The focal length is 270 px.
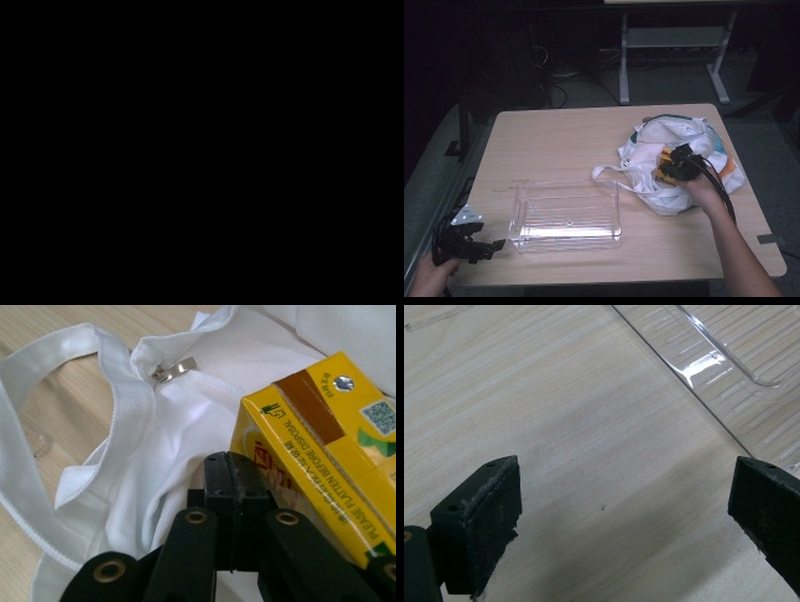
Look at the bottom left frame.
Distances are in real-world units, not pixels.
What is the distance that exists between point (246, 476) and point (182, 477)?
2.60 inches

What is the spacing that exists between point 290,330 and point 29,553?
231mm

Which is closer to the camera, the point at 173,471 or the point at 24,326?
the point at 173,471

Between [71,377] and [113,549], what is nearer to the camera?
[113,549]

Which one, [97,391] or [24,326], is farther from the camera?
[24,326]

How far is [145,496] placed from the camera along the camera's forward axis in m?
0.153

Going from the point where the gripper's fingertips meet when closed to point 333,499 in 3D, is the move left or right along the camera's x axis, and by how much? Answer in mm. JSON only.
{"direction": "right", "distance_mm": 35}

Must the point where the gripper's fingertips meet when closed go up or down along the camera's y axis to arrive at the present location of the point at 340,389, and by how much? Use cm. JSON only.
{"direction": "up", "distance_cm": 3.1}

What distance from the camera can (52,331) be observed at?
9.35 inches

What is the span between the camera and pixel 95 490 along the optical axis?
5.85 inches

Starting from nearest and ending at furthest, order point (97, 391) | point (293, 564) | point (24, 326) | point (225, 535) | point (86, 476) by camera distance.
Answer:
1. point (293, 564)
2. point (225, 535)
3. point (86, 476)
4. point (97, 391)
5. point (24, 326)

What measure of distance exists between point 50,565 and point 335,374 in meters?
0.154

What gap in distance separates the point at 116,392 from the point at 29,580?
0.404 feet

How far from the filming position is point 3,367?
0.561 feet

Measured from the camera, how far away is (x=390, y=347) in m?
0.152

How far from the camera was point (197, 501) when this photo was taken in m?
0.087

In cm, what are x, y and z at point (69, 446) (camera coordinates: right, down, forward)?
(-9.3, -0.5, 19.3)

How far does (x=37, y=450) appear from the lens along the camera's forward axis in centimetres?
19.1

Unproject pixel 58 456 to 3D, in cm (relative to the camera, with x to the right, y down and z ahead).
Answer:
(-9.8, 0.2, 19.0)

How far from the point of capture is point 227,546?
0.076 metres

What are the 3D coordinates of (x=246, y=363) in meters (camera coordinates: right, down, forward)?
(0.034, -0.063, 0.189)

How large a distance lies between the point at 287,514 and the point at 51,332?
230mm

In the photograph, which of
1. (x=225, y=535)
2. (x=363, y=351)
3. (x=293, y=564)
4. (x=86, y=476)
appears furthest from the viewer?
(x=363, y=351)

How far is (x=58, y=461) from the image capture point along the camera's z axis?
189 millimetres

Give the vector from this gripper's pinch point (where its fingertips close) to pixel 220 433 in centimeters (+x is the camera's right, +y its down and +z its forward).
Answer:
(0.4, -1.8, 4.8)

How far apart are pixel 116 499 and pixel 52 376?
134 millimetres

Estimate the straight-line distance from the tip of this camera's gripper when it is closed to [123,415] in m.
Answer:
0.055
